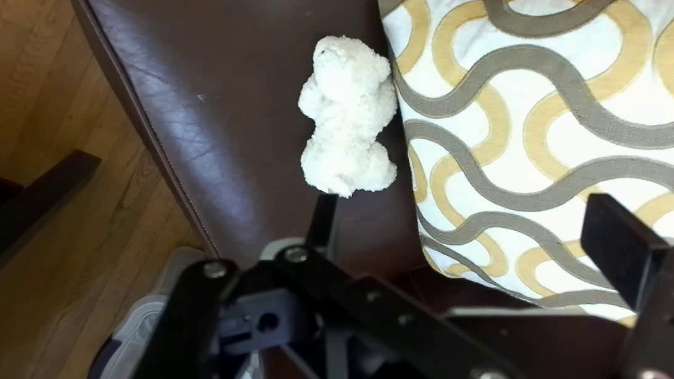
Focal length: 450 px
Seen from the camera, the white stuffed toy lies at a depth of 467 mm.
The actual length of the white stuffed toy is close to 165 mm.
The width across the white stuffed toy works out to 93 mm.
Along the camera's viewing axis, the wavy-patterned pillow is 390 mm out.
